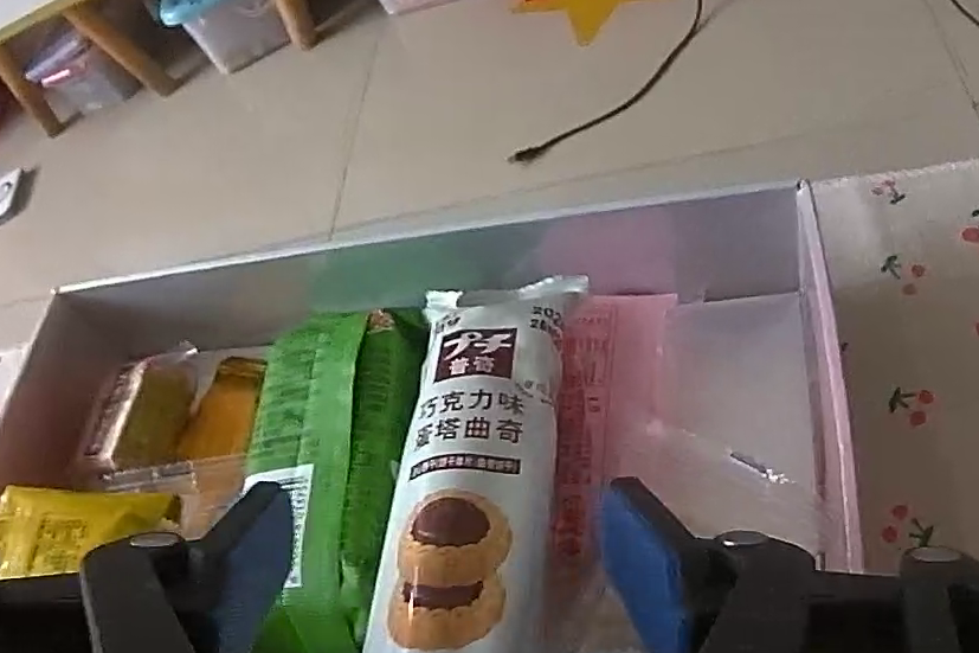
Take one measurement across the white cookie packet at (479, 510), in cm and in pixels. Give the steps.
True size ≈ 3.2 cm
Edge pixels: (393, 499), (550, 519)
Size in the image = √((550 - 393)² + (519 - 499)²) = 158 px
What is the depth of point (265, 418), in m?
0.225
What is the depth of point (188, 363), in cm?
27.7
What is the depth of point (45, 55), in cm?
110.3
